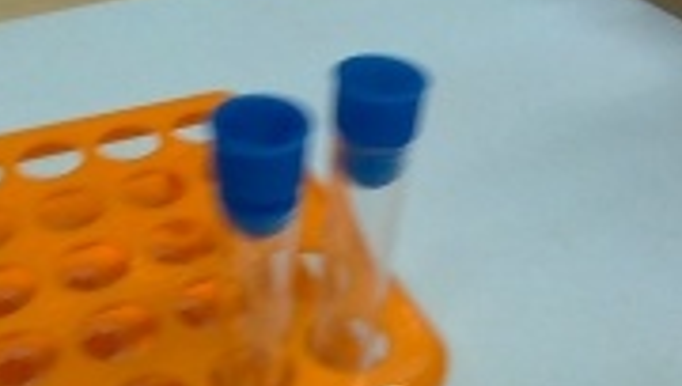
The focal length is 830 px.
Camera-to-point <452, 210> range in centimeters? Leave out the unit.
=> 29.8
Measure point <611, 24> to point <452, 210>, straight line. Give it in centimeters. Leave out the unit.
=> 17.8
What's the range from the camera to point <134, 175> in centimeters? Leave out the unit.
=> 22.3
